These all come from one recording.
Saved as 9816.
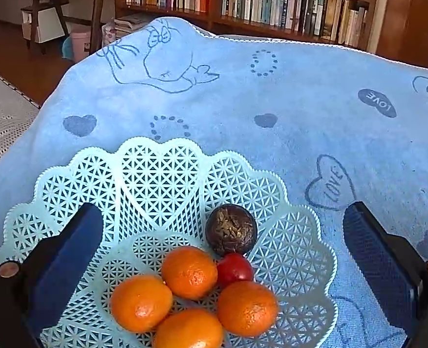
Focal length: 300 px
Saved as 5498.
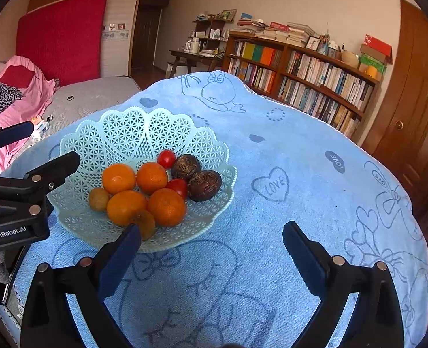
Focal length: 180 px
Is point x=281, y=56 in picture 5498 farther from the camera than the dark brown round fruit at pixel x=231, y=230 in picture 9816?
yes
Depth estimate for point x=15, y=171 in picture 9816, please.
0.233 m
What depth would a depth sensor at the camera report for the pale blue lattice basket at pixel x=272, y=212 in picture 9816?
0.237 m
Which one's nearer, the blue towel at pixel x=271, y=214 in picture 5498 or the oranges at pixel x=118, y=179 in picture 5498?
the oranges
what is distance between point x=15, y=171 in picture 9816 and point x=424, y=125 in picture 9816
0.545 m
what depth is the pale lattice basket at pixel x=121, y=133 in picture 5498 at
0.237 m
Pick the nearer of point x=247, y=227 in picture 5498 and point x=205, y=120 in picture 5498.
point x=247, y=227 in picture 5498
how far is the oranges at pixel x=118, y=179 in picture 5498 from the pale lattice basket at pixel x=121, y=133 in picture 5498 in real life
0.100 m
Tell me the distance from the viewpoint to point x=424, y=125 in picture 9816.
0.390 m
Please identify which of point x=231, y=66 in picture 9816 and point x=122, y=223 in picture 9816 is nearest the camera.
point x=122, y=223 in picture 9816
